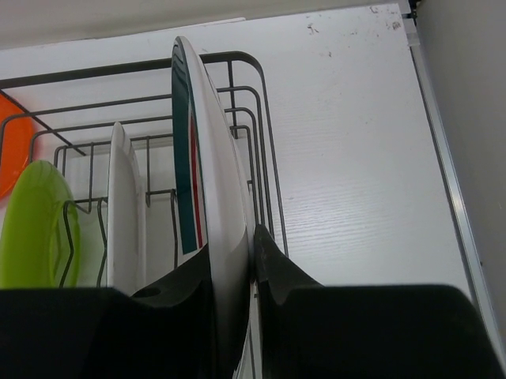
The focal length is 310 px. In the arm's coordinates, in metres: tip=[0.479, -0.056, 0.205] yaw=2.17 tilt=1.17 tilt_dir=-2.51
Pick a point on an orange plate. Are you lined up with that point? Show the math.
Orange plate: at (20, 129)
Where the gripper would land, going straight down: (243, 232)
Error right in the image ≈ -0.272 m
Error up in the image ≈ 0.146 m
Image right, in the arm's axes = (cos(yaw), sin(yaw)) = (cos(2.17), sin(2.17)) = (-0.564, 0.826)
Image up, in the arm's axes = (-sin(yaw), cos(yaw)) = (-0.826, -0.564)
Move = error right × image right + error up × image up = -0.272 × (-0.564, 0.826) + 0.146 × (-0.826, -0.564) = (0.033, -0.307) m
Target = tip + move = (0.479, -0.056) + (0.033, -0.307) = (0.512, -0.363) m
Length of the move = √(0.033² + (-0.307)²) = 0.309 m
Lined up (within 0.02 m)? 0.309 ≥ 0.02, so no
